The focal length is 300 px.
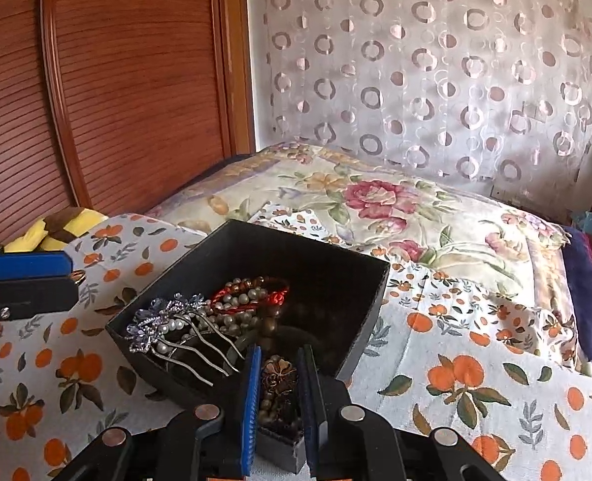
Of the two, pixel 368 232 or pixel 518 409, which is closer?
pixel 518 409

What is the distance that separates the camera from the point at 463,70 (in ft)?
4.507

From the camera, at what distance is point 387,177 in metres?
1.164

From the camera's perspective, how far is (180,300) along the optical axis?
0.565 feet

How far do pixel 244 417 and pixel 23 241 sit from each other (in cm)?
59.9

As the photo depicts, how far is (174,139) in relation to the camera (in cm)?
101.8

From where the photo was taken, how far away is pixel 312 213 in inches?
34.47

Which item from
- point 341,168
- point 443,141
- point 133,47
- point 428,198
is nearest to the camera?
point 133,47

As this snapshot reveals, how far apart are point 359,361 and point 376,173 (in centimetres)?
112.2

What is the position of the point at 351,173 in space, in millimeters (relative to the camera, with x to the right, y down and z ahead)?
(224, -275, 1197)

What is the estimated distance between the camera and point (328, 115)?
195.4 centimetres

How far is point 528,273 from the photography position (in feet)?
2.209

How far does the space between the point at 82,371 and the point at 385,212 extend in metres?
0.899

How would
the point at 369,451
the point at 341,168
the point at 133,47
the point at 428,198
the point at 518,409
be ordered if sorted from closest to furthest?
1. the point at 369,451
2. the point at 518,409
3. the point at 133,47
4. the point at 428,198
5. the point at 341,168

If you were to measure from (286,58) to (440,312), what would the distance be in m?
1.954

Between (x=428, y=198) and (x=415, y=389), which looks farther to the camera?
(x=428, y=198)

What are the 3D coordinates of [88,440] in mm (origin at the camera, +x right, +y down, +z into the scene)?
(-133, 124, 128)

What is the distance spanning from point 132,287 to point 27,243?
389 millimetres

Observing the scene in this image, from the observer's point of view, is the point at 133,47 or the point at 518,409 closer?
the point at 518,409

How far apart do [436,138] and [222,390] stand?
195.7 centimetres

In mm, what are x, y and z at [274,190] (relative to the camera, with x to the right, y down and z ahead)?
(-73, -169, 1018)

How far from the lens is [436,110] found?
158.9cm

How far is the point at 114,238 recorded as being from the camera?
0.328 metres
